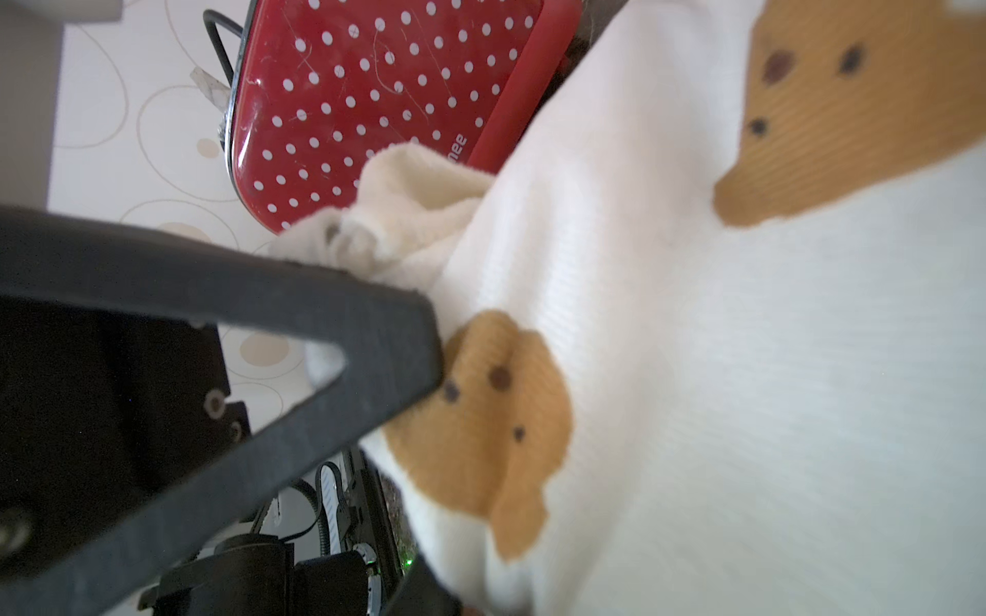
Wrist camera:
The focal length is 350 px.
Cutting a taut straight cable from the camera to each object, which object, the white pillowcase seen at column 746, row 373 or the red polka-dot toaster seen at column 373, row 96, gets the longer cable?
the red polka-dot toaster
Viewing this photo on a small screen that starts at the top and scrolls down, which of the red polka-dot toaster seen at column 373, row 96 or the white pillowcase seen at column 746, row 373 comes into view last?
the white pillowcase
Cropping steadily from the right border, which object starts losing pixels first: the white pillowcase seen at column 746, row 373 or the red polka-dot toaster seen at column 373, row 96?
the white pillowcase
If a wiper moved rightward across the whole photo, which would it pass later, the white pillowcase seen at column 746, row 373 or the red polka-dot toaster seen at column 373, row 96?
the white pillowcase
